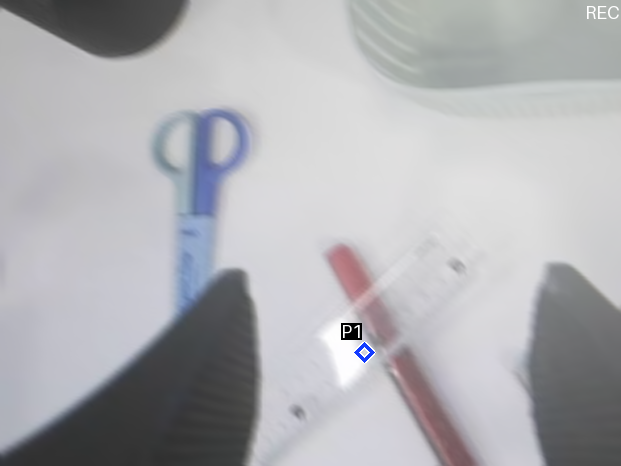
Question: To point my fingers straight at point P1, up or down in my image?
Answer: down

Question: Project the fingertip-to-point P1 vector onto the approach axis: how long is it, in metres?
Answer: 0.167

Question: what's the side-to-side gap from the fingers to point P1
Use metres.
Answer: left by 0.009

